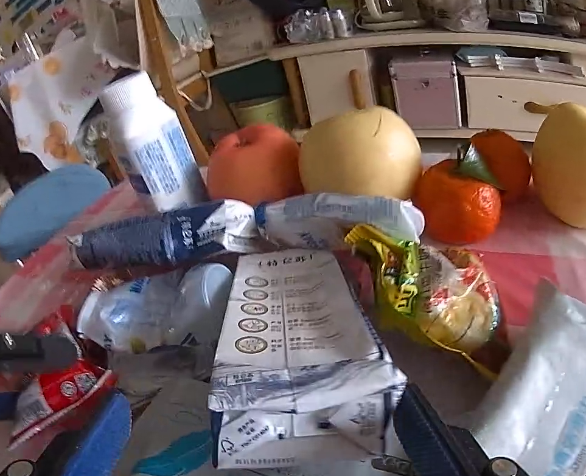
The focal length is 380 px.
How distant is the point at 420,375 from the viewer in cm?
15.1

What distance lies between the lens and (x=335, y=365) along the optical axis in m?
0.102

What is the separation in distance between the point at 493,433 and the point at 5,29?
3.042m

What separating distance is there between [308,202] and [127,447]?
0.486 feet

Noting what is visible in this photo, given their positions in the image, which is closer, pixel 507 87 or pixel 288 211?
pixel 288 211

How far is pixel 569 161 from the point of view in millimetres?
177

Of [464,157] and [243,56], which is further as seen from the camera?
[243,56]

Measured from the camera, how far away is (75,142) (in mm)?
1185

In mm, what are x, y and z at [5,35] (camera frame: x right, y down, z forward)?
(-1946, -1555, 1756)

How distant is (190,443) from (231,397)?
0.049m

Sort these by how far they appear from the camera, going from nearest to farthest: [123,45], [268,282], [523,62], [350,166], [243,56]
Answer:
1. [268,282]
2. [350,166]
3. [523,62]
4. [123,45]
5. [243,56]

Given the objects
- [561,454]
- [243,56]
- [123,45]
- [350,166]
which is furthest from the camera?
[243,56]

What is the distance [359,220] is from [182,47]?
4.052 ft

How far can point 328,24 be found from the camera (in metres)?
1.073

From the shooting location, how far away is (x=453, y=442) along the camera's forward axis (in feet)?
0.239

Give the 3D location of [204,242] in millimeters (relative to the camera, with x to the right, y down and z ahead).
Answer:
(-48, 2, 198)

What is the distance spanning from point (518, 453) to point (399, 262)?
3.45 inches

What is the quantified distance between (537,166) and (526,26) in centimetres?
112.1

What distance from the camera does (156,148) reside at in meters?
0.246

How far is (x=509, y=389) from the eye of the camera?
10.5 cm

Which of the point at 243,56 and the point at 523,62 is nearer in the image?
the point at 523,62

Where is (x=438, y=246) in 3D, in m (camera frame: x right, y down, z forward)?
(0.088, 0.003, 0.213)

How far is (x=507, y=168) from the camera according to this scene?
213 mm
